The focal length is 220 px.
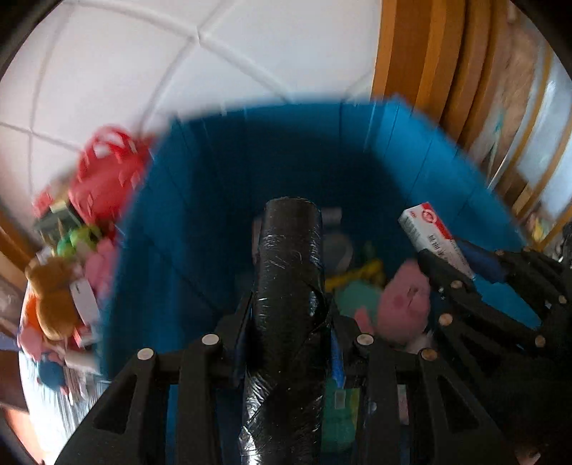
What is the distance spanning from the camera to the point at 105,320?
99 millimetres

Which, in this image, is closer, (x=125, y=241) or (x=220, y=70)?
(x=125, y=241)

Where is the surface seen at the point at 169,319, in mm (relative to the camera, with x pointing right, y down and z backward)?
(-103, 69, -166)

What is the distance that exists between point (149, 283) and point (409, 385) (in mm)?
186

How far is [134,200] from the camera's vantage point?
0.520 feet

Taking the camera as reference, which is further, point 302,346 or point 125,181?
point 125,181

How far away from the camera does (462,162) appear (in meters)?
0.192

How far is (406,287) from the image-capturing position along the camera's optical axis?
0.908 feet

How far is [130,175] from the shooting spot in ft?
1.128

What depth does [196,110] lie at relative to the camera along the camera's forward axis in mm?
416

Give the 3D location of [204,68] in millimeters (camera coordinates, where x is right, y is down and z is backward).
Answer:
(-175, -370, -340)

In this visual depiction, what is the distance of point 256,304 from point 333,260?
1.137ft

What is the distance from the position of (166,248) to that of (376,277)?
35.3 centimetres

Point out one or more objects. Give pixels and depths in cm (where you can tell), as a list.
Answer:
- red perforated basket [107, 172]: 32.4 cm
- blue bin [200, 200]: 29.3 cm
- brown plush [54, 297]
- pink plush [403, 304]: 26.7 cm
- black cylinder [286, 286]: 9.2 cm
- box [432, 240]: 12.9 cm

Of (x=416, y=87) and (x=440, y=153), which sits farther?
(x=416, y=87)

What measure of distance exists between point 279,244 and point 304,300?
27mm

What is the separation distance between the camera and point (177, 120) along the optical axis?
0.825 ft

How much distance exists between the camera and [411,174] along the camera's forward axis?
0.291 m
